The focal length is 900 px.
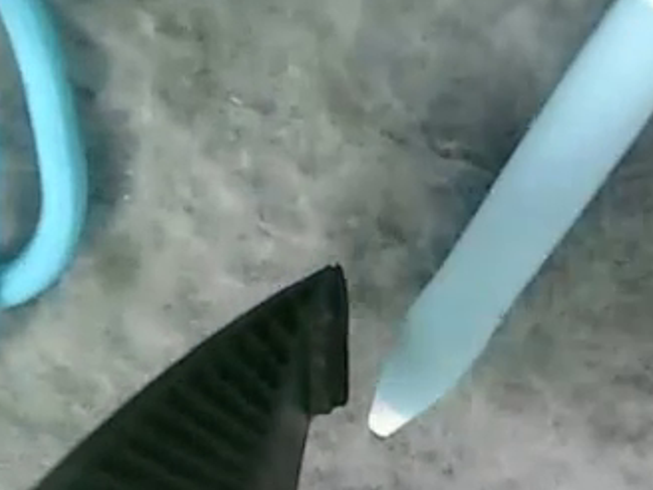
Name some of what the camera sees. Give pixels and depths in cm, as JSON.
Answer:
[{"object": "blue pen", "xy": [608, 102], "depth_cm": 10.4}]

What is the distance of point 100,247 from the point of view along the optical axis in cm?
12.7

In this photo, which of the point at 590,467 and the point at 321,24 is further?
the point at 590,467

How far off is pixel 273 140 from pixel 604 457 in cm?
6.8

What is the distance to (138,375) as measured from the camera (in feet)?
0.444

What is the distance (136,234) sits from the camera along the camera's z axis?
12.5 cm

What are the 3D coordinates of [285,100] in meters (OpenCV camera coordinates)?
(-0.005, -0.018, 0.115)

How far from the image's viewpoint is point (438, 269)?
123 millimetres

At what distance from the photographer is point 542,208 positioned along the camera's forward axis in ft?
0.363

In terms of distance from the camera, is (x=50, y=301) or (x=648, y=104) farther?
(x=50, y=301)

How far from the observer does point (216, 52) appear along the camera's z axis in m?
0.114

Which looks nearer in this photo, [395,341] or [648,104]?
[648,104]

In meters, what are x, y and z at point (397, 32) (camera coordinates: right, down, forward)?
(0.009, -0.026, 0.110)

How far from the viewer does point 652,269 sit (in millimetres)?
119

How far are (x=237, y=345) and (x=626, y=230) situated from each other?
53 millimetres

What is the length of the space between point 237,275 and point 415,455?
3.8 cm

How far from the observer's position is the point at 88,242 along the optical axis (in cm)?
12.7

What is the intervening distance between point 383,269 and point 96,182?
0.131 ft
